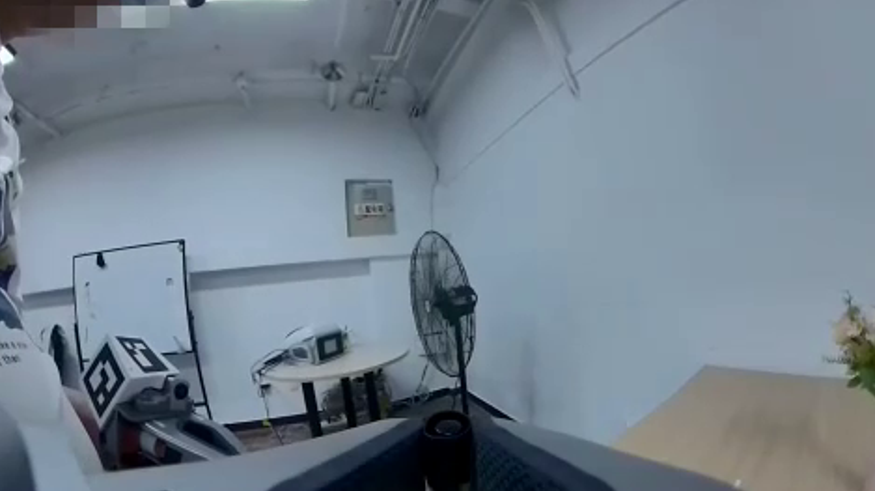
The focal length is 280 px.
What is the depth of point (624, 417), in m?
1.11
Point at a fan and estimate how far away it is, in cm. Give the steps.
Pixel: (441, 295)
Endpoints: (416, 322), (474, 322)
Size in pixels = 474 - 416 = 58 px
True size ≈ 32.6 cm
Distance = focal length × true size / size in pixels = 280 × 32.6 / 58 = 157.4 cm
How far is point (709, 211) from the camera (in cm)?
75.8
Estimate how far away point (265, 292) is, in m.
2.13
